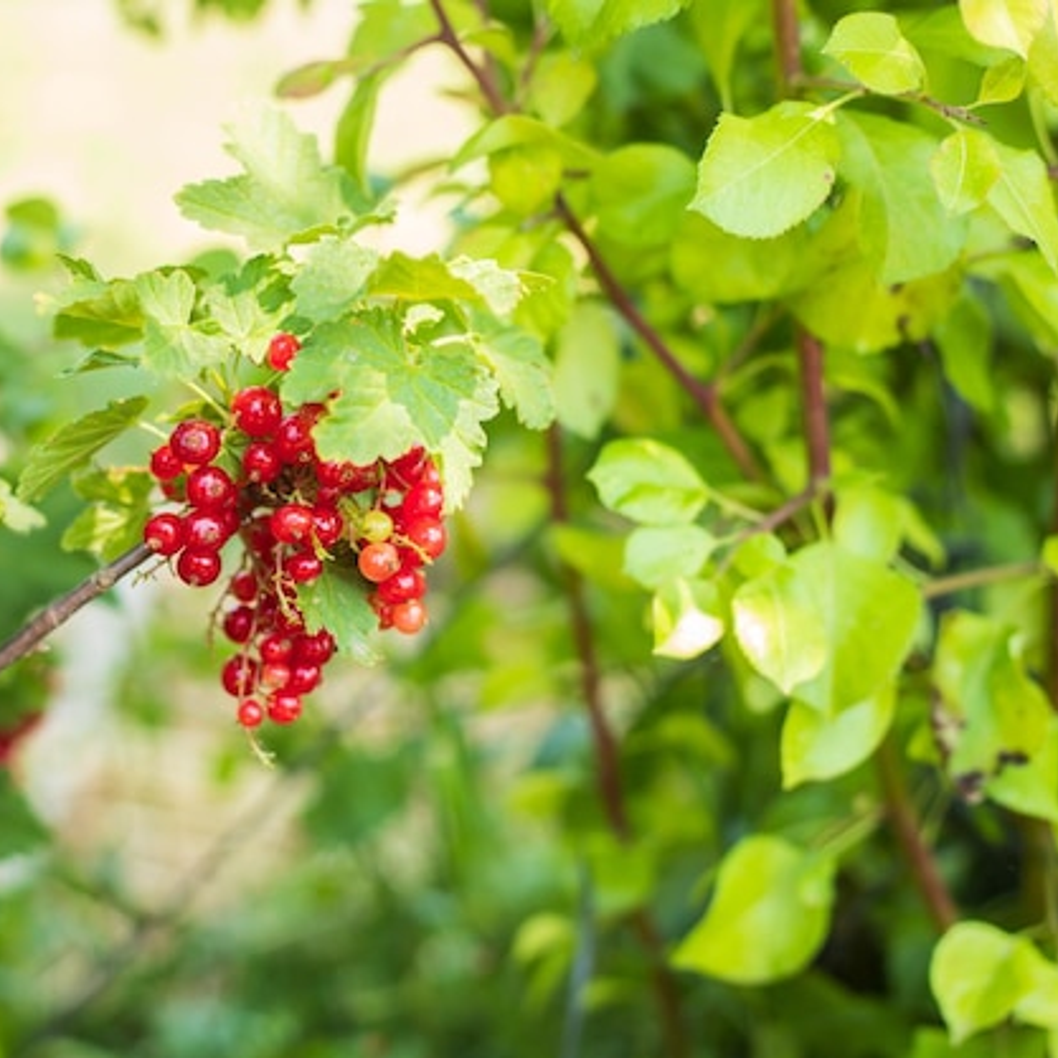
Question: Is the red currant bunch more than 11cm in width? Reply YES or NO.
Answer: NO

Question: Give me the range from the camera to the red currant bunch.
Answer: It's roughly 47.1cm from the lens.

